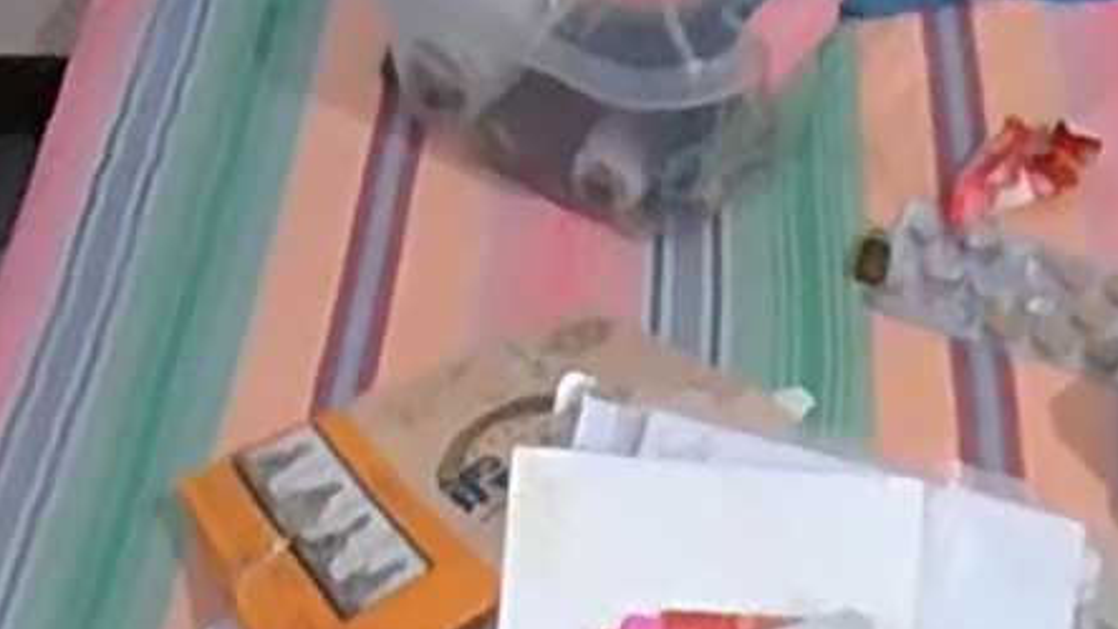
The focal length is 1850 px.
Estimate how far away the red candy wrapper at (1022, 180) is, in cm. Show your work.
Endpoints: (943, 199), (1101, 142)
Physical size ≈ 6.9 cm
Size in pixels = √((1101 − 943)² + (199 − 142)²) = 168 px
Distance from the camera = focal length × physical size ÷ size in pixels = 1850 × 6.9 ÷ 168 = 76.0 cm
